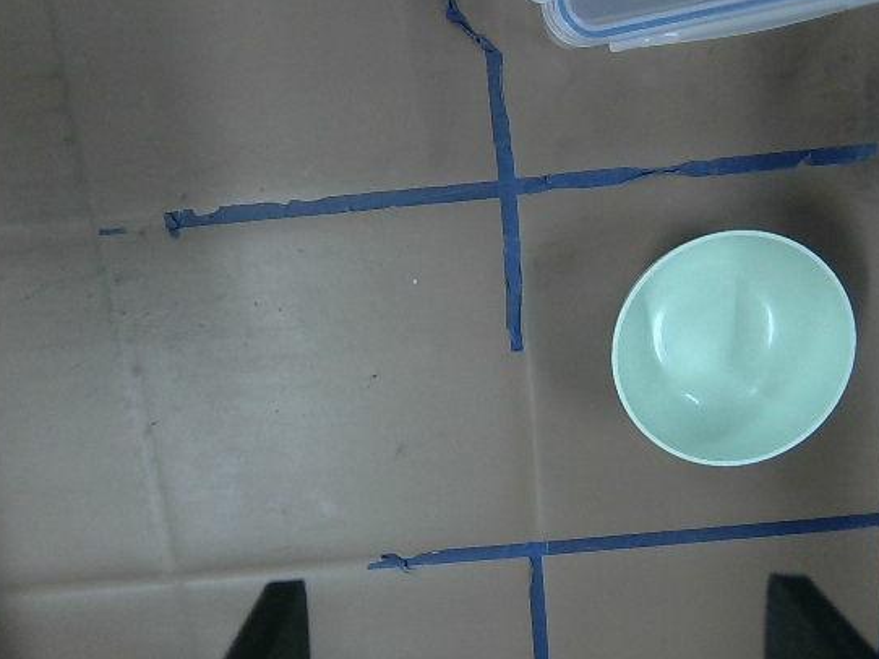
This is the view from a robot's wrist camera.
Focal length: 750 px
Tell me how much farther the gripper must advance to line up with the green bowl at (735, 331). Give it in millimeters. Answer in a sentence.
Ignoring sideways offset, the green bowl at (735, 331) is ahead of the fingertips along the gripper's pointing direction by 304 mm.
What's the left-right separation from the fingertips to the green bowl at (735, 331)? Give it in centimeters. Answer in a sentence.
Centering the tool tip on the green bowl at (735, 331) calls for a sideways translation of 14.4 cm to the right.
